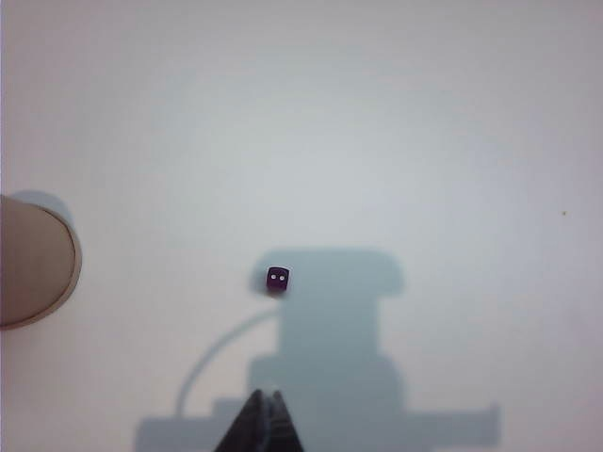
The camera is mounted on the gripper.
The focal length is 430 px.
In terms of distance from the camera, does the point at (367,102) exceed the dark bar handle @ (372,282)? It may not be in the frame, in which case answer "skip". skip
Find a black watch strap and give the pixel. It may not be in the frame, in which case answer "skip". skip
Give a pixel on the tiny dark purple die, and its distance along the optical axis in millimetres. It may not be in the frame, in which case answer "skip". (275,279), 244 millimeters
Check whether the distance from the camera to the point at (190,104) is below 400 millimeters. Yes
